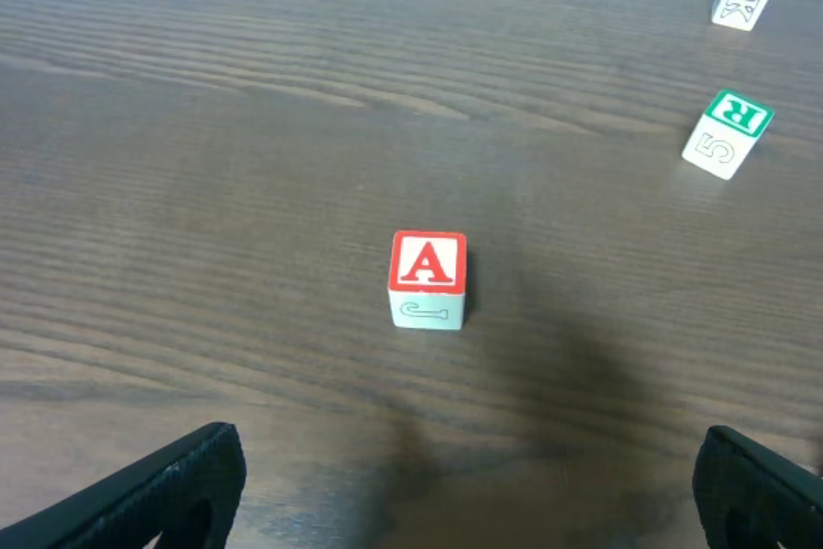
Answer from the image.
The gripper's remaining advance to be level with the block at (425,282) is 10.1 cm.
The block at (425,282) is positioned to the gripper's left.
